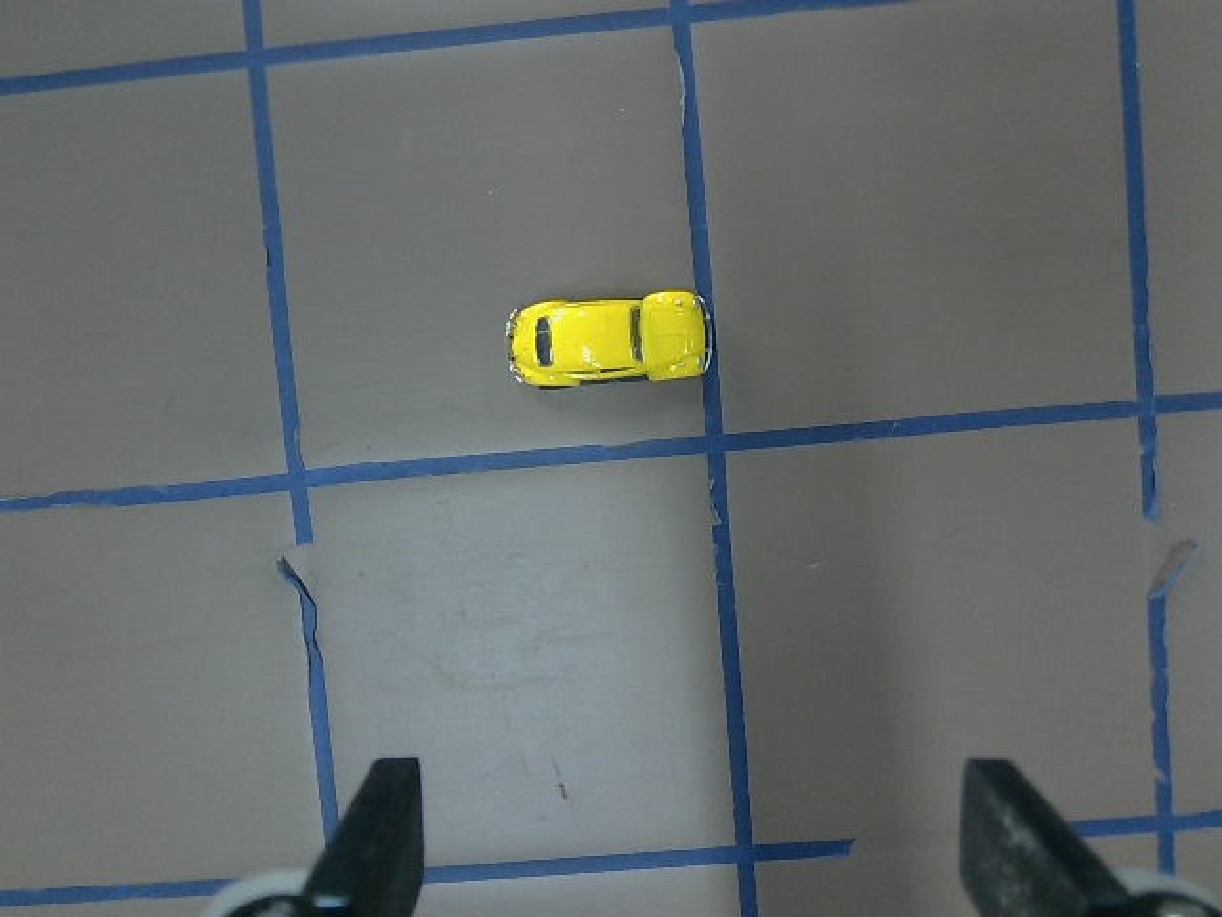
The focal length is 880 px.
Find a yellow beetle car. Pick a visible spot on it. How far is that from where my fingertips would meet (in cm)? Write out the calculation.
Where the fingertips would meet: at (684, 779), depth ≈ 16.0 cm
Yellow beetle car: at (566, 344), depth ≈ 45.8 cm
Forward = object depth - fingertip depth = 45.8 - 16.0 = 29.8 cm
Right of the fingertips ≈ -3.9 cm
Down from the fingertips ≈ -11.7 cm
Total distance = sqrt(forward^2 + right^2 + down^2) = sqrt(29.8^2 + (-3.9)^2 + (-11.7)^2) = 32.3 cm
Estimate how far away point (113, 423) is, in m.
0.510
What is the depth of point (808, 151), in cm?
49.0
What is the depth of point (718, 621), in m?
0.507
